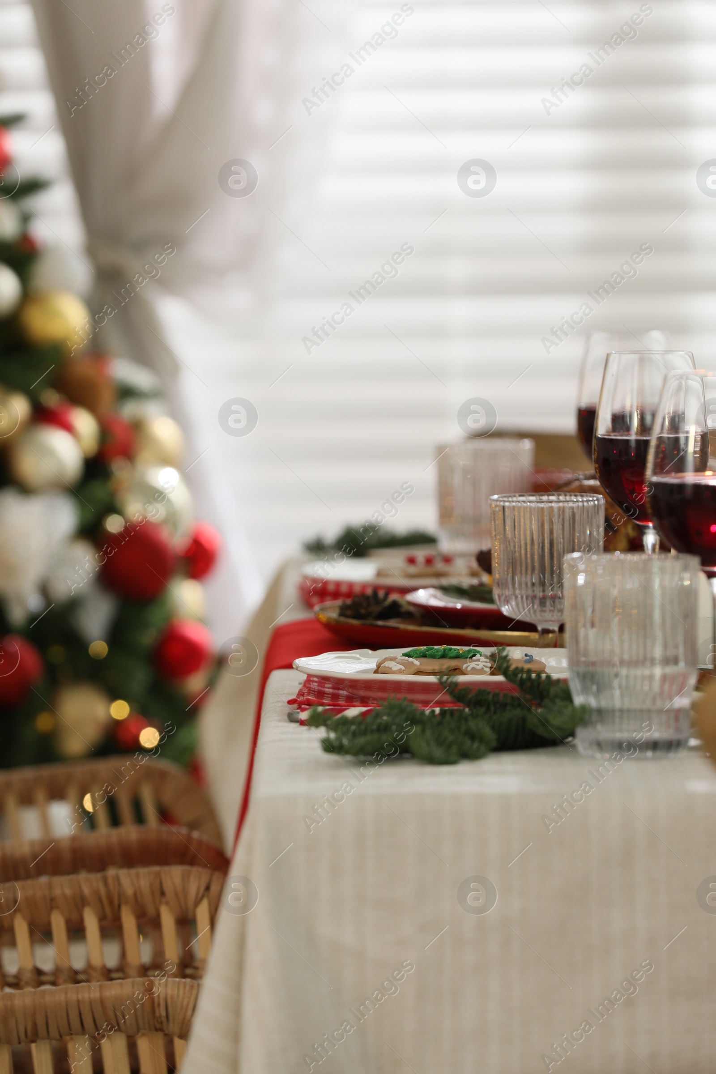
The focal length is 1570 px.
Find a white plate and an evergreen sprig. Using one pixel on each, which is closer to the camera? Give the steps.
White plate: at (370, 658), depth ≈ 121.3 cm
Evergreen sprig: at (462, 724), depth ≈ 106.5 cm
Compare the depths: 106.5 < 121.3
Closer to the camera: evergreen sprig
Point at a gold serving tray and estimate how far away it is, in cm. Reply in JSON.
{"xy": [425, 632], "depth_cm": 133.4}
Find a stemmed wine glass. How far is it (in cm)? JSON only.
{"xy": [632, 428], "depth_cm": 132.6}
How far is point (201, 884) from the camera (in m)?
1.435
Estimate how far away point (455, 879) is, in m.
0.995
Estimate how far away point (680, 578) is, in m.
1.019
